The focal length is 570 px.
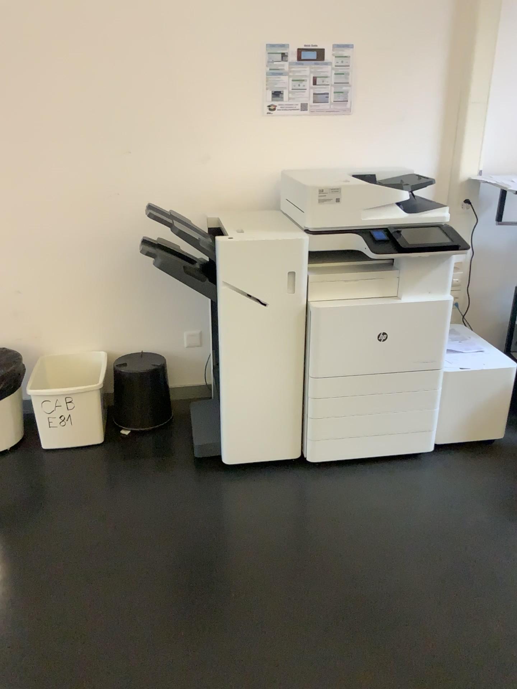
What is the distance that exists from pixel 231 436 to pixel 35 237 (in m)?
1.29

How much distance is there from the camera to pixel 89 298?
2793 millimetres

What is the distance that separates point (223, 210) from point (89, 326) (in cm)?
88

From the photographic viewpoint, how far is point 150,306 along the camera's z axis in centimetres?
287

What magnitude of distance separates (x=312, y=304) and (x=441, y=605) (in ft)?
3.65

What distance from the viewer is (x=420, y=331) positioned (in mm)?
2307

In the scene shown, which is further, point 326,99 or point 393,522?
point 326,99

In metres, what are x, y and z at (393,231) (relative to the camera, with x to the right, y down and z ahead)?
(0.53, -0.41, 2.23)

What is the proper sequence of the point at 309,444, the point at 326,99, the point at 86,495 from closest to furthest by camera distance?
the point at 86,495
the point at 309,444
the point at 326,99

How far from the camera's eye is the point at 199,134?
261 cm

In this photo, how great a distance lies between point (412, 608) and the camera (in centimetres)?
179

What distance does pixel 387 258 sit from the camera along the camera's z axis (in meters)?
2.28

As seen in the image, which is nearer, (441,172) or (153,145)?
(153,145)

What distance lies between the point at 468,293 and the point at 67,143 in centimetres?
224

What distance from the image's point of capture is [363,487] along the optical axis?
7.75ft

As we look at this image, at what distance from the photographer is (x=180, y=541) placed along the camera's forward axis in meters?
2.06

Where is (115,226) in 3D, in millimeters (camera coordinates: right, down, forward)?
(-664, -520, 2689)

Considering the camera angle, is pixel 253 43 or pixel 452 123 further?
pixel 452 123

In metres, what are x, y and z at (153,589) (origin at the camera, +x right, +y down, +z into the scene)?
(-0.34, 0.82, 1.85)

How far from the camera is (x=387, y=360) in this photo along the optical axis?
2.33 meters

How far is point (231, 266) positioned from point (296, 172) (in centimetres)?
57

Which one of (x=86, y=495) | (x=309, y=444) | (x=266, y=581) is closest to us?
(x=266, y=581)

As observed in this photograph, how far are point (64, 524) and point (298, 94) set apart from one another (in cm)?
208
